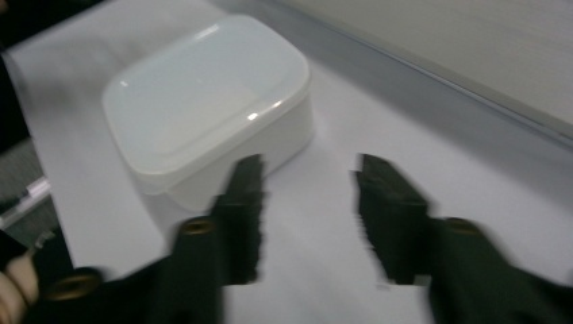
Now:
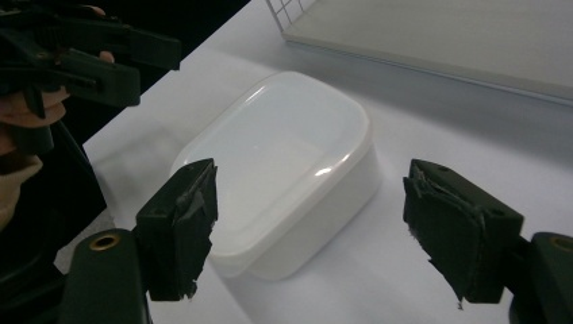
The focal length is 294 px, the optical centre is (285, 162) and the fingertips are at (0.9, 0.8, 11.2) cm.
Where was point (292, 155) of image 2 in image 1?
[230, 95]
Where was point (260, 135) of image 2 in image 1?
[205, 71]
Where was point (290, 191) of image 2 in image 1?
[220, 126]
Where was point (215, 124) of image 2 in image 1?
[162, 52]
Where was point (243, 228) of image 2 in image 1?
[172, 152]
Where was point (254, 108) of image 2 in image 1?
[205, 45]
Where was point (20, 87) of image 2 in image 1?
out of view
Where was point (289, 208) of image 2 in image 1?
[217, 141]
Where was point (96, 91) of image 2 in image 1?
out of view
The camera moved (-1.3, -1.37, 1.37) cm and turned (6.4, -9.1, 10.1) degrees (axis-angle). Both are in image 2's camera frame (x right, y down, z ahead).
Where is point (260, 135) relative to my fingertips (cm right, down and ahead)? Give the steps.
Match in image 1: (205, 71)
Lens distortion: small
Corrected for the turn = (205, 71) rotated by (-6.4, 9.1, -10.1) degrees = (244, 119)
Disparity in x = 244 - 260 = -16 px
Pixels from centre = 244 - 285 = -41 px
Depth = (focal length · move right - pixels from centre · move ahead) / disparity = (294 · (-1.3) - (-41) · 1.37) / (-16) = (-382.2 - (-56.17)) / (-16) = -326.03 / (-16) = 20.4 cm
Right of the camera = (x - centre x) · depth / focal length = (260 - 285) · 20.4 / 294 = -1.7 cm
Down from the camera = (y - centre y) · depth / focal length = (135 - 162) · 20.4 / 294 = -1.9 cm
From the fingertips = (right, down, depth) - fingertips = (-1.7, -1.9, 20.4) - (0.9, 0.8, 11.2) = (-2.6, -2.7, 9.2) cm
If I closed now, would that point be between the fingertips? no
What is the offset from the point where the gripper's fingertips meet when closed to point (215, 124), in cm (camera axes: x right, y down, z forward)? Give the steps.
Match in image 1: (162, 52)
Lens distortion: small, but there's too little parallax to triangulate reliably
Depth by eye ≈ 21.9 cm
Right of the camera = (x - centre x) · depth / focal length = (215 - 285) · 21.9 / 294 = -5.2 cm
Down from the camera = (y - centre y) · depth / focal length = (124 - 162) · 21.9 / 294 = -2.8 cm
From the fingertips = (right, down, depth) - fingertips = (-5.2, -2.8, 21.9) - (0.9, 0.8, 11.2) = (-6.1, -3.6, 10.7) cm
If I closed now, would that point be between the fingertips? no
